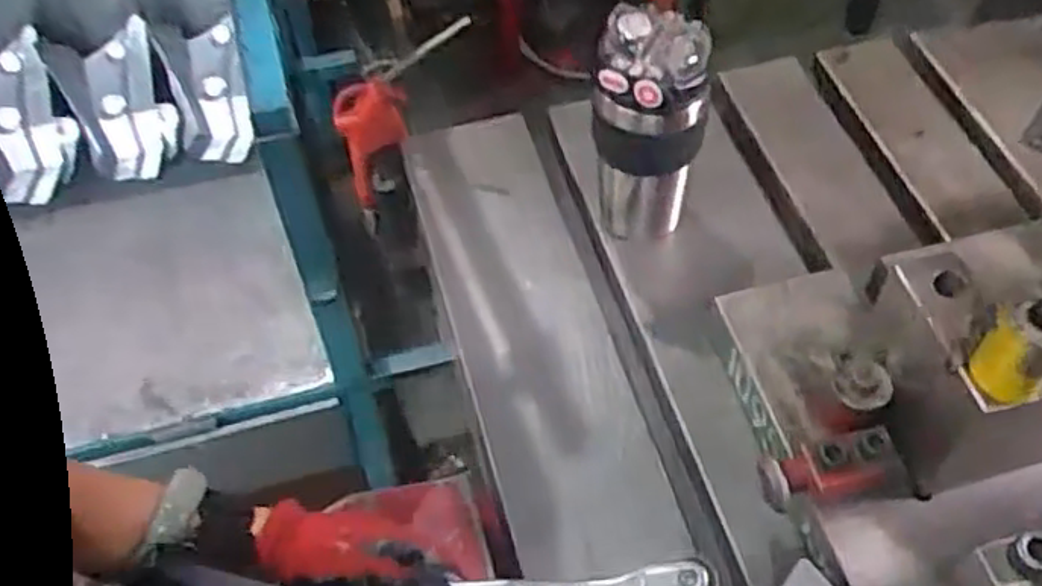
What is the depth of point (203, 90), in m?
1.230
